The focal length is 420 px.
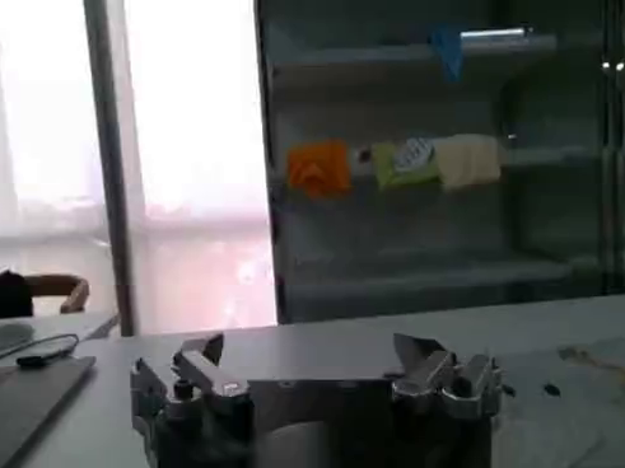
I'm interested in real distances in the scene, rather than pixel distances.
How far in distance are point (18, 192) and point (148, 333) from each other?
0.844 m

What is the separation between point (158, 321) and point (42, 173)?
2.699ft

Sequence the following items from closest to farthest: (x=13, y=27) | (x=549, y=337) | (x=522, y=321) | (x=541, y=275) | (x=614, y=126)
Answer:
(x=549, y=337)
(x=522, y=321)
(x=614, y=126)
(x=541, y=275)
(x=13, y=27)

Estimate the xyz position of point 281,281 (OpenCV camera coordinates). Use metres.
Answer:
(-0.087, 0.133, 1.172)

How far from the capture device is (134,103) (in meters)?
1.745

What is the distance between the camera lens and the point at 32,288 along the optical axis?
162.4cm

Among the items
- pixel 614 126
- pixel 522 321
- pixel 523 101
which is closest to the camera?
pixel 522 321

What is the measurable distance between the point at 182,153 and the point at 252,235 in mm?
465

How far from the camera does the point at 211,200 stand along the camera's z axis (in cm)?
179.1

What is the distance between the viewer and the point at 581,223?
4.411 feet

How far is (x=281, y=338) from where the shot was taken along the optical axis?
65.5cm

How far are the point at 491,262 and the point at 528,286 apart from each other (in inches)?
13.03

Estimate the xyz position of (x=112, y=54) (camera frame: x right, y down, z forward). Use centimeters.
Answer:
(-85.0, -76.5, 172.7)

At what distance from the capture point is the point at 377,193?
1638mm

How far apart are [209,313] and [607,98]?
158.5cm

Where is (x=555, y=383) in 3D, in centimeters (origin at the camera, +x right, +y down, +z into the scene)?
(26.0, 16.1, 46.5)

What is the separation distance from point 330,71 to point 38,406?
1202 mm

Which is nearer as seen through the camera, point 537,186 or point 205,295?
point 537,186

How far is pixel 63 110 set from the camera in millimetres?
1741

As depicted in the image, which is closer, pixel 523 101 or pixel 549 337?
pixel 549 337

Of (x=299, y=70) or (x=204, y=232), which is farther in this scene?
(x=204, y=232)

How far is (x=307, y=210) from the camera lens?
161.7 centimetres

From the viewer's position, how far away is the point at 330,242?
1.636 m
